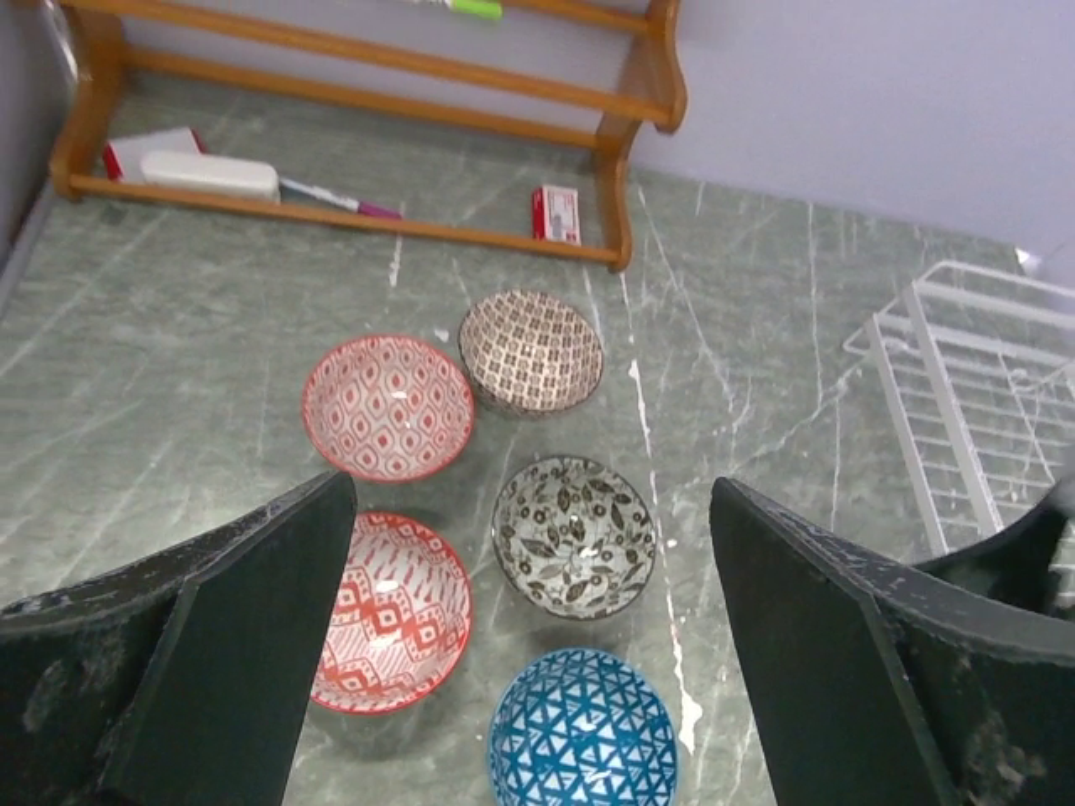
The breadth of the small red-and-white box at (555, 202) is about 5 cm.
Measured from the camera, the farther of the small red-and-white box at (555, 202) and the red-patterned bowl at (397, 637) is the small red-and-white box.
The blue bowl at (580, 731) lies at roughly 43 cm from the camera.
